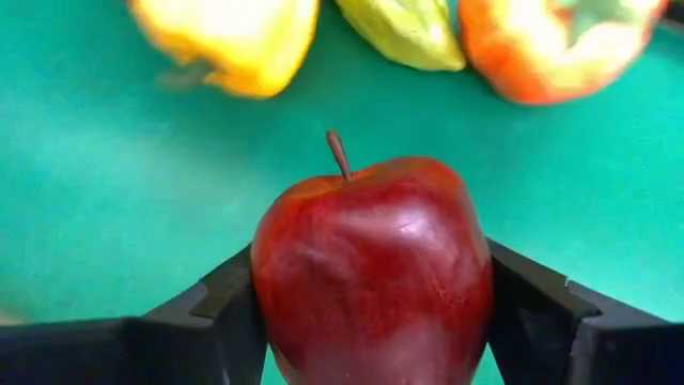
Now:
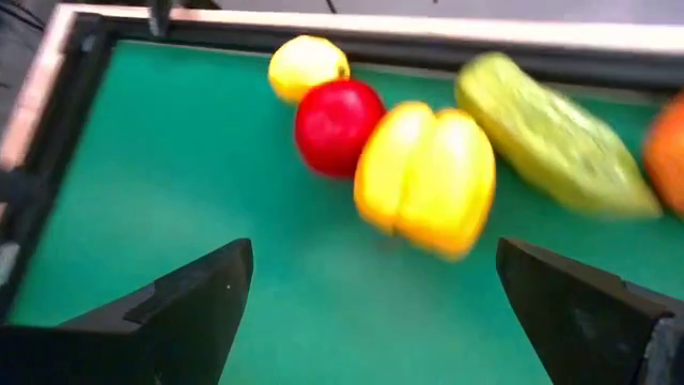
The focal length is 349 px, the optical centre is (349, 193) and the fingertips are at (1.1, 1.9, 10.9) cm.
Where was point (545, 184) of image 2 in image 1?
[361, 22]
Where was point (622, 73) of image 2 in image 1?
out of view
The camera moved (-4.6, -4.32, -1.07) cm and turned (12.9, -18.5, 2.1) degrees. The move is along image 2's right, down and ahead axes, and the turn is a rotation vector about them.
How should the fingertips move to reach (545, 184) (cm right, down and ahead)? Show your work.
Same point in image 1: (361, 22)
Lens distortion: small
With the camera's turn undone = (361, 22) rotated by (-12.9, 18.5, -2.1) degrees = (469, 102)
Disparity in y = 102 − 184 = -82 px
Pixels from centre = 102 − 193 = -91 px
Depth = (focal length × move down − pixels from centre × move ahead) ÷ disparity = (349 × (-4.32) − (-91) × (-1.07)) ÷ (-82) = (-1507.68 − 97.37) ÷ (-82) = -1605.05 ÷ (-82) = 19.6 cm
Right of the camera = (x − centre x) × depth ÷ focal length = (545 − 349) × 19.6 ÷ 349 = 11.0 cm
Down from the camera = (y − centre y) × depth ÷ focal length = (184 − 193) × 19.6 ÷ 349 = -0.5 cm
Offset = (right, down, depth) − fingertips = (11.0, -0.5, 19.6) − (1.1, 1.9, 10.9) = (9.9, -2.4, 8.7) cm
Would closing now pinch that exact spot? no
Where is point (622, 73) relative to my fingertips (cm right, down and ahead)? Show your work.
Same point in image 1: out of view, so can't triangulate
Depth ≈ 20.3 cm
Right of the camera ≈ 16.1 cm
Down from the camera ≈ -7.1 cm
Offset = (right, down, depth) − fingertips = (16.1, -7.1, 20.3) − (1.1, 1.9, 10.9) = (15.0, -9.0, 9.4) cm
Would closing now pinch that exact spot? no
